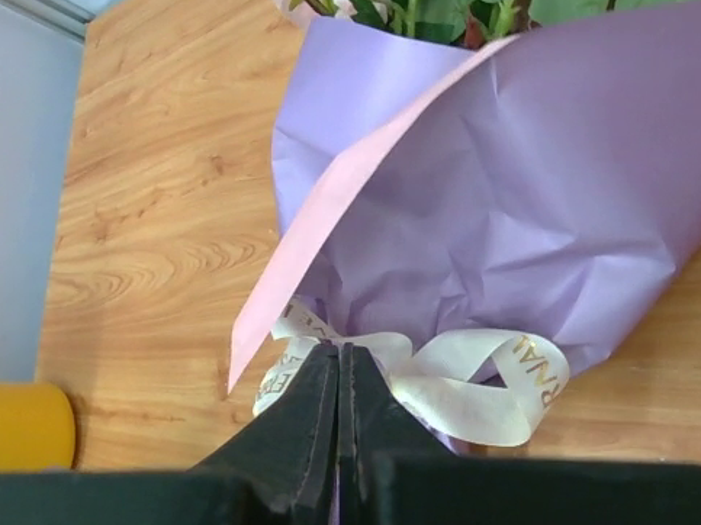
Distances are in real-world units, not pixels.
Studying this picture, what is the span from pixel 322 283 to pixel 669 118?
150 mm

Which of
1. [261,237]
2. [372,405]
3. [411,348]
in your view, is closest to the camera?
[372,405]

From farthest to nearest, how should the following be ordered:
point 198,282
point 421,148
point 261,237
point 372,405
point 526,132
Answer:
point 198,282 > point 261,237 > point 421,148 > point 526,132 > point 372,405

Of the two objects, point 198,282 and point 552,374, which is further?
point 198,282

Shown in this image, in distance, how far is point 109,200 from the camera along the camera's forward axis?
0.63 meters

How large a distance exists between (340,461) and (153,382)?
0.48 meters

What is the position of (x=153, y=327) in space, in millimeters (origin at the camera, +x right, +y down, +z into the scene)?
(-173, 57, 540)

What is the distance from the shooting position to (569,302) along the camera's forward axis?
0.25m

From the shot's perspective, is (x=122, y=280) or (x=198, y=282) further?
(x=122, y=280)

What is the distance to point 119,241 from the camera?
606 millimetres

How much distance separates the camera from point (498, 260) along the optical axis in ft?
0.83

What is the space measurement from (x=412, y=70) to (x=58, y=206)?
1.900ft

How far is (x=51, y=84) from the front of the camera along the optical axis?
77.0cm

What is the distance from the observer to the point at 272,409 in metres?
0.10

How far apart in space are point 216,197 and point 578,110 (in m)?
0.35

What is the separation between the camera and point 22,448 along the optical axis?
0.54 m

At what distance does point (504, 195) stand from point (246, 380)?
0.27 m

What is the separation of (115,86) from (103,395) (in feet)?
1.10

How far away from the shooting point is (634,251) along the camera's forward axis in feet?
0.76

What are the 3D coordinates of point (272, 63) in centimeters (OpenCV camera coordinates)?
(-6.3, -16.1, 50.7)

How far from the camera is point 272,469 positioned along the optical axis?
7.5cm

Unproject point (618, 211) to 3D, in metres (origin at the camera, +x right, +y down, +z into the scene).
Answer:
(0.097, -0.019, 0.228)

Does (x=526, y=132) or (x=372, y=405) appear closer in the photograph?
(x=372, y=405)
